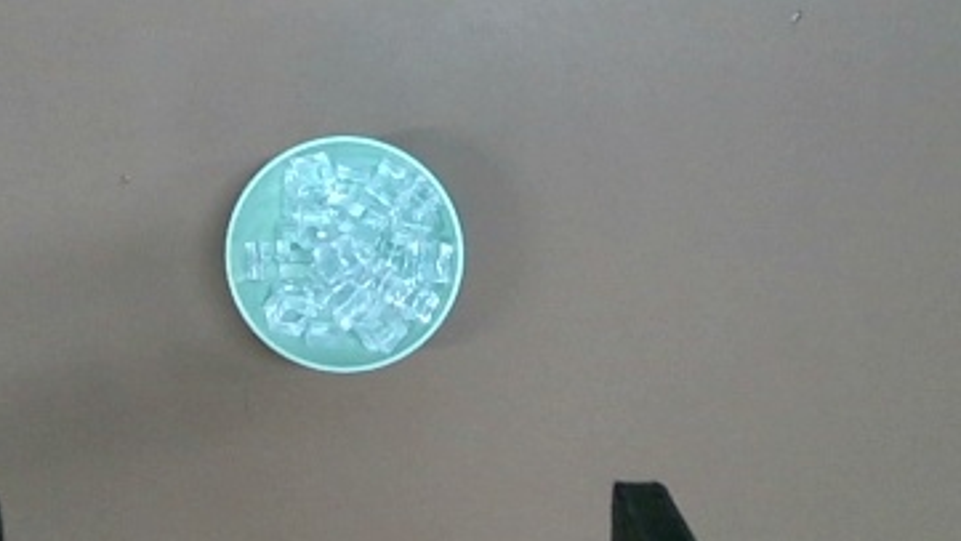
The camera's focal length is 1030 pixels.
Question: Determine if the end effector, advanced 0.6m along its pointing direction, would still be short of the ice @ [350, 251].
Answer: Nope

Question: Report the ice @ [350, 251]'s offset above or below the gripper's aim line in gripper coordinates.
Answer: 0.059m down

